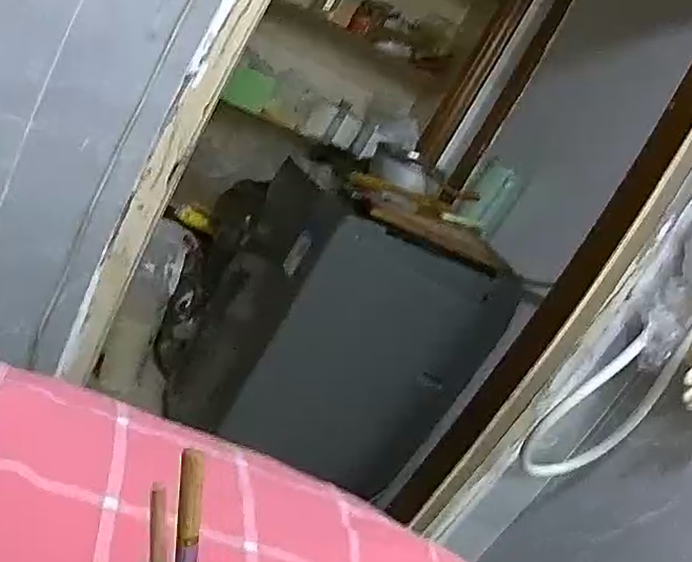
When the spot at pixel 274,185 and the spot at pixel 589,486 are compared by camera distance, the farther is the spot at pixel 274,185.
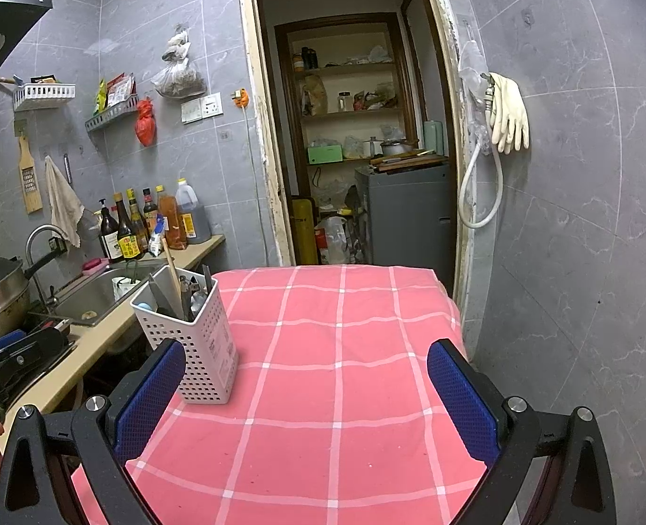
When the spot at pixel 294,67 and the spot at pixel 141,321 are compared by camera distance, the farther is the spot at pixel 294,67.
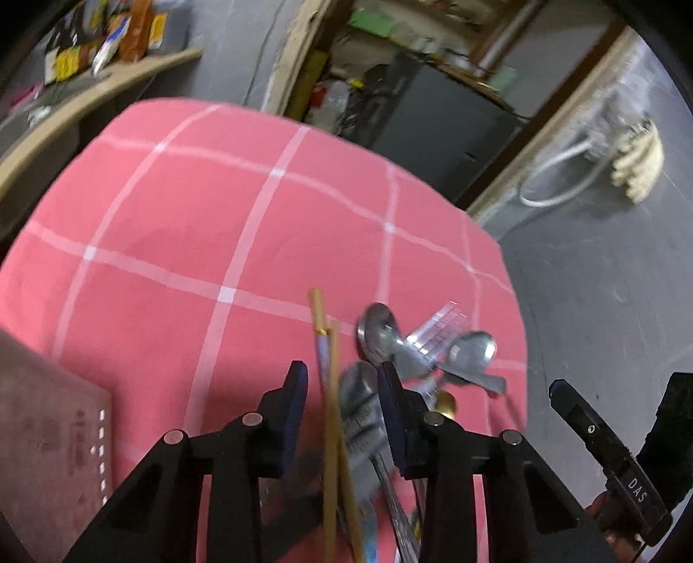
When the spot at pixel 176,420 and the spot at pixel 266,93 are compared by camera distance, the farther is the spot at pixel 266,93.
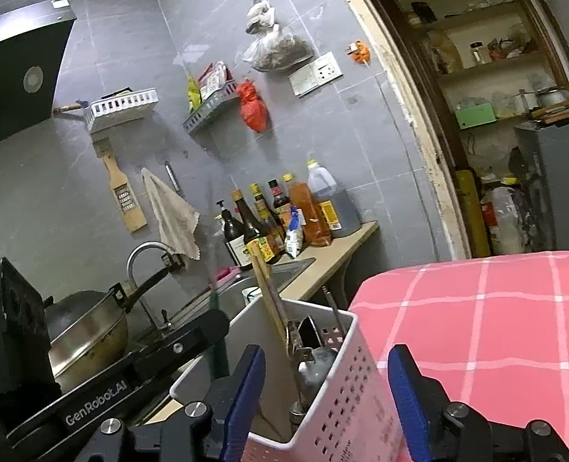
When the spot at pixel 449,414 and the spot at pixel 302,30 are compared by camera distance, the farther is the spot at pixel 302,30.
